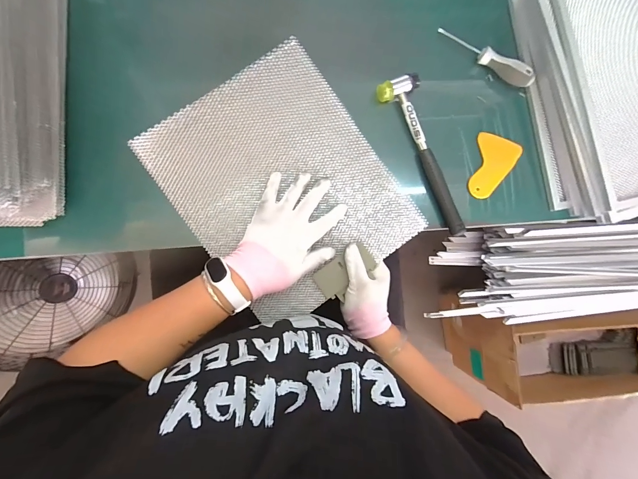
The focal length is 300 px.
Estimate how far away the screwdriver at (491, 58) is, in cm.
45.2
